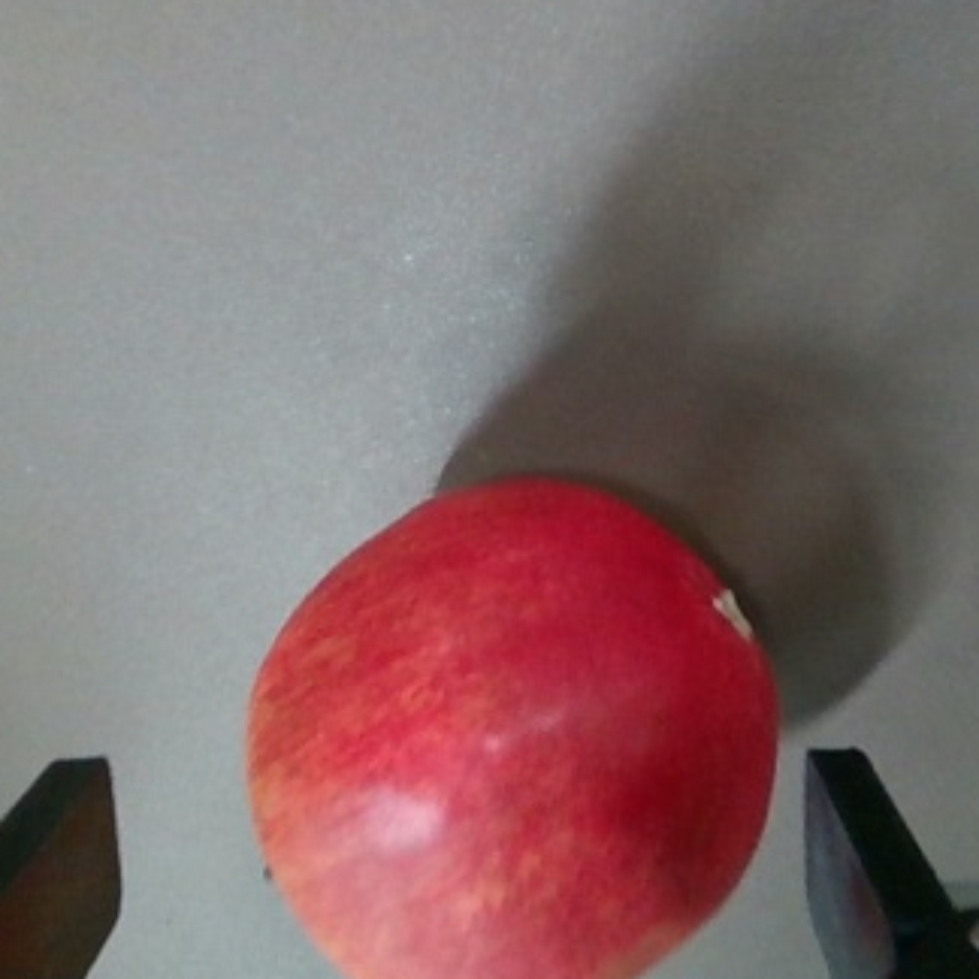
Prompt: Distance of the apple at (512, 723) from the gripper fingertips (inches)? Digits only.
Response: 1.3

